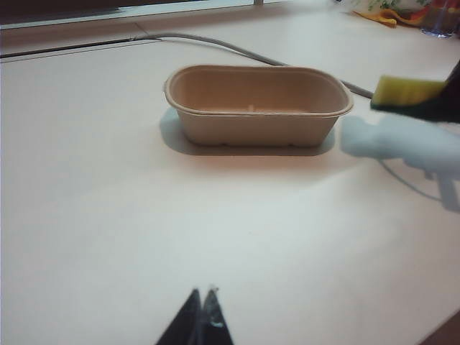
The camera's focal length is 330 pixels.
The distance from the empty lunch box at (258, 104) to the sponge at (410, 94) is 16 centimeters.
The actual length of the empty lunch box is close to 17 centimeters.
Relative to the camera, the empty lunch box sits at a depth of 38 centimeters.
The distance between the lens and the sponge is 30 centimeters.
